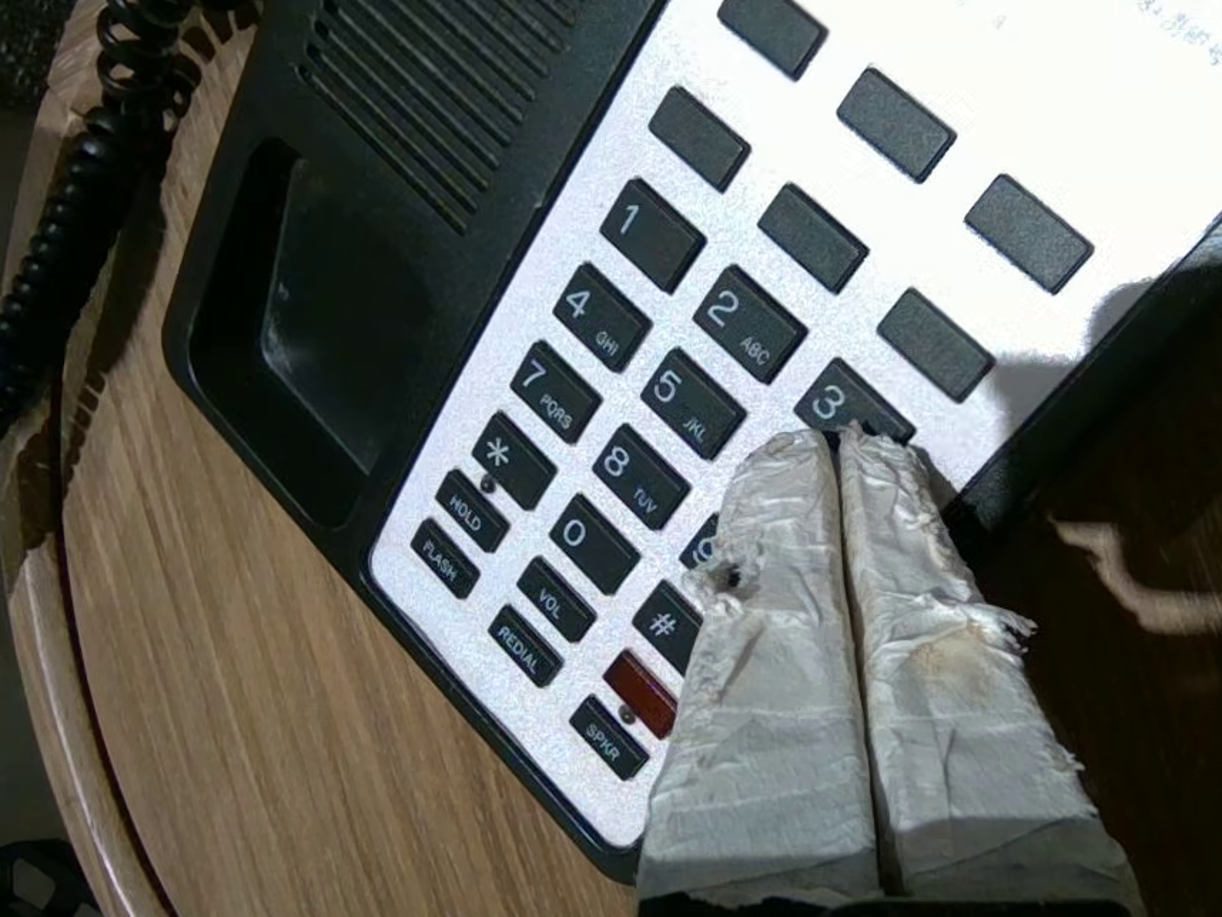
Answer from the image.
* **the keypad seen at x=752, y=325 tip-to-tip length:** 1.4 centimeters
* **straight-line distance the red key seen at x=638, y=686 to the black phone handset seen at x=143, y=69:** 18.1 centimeters
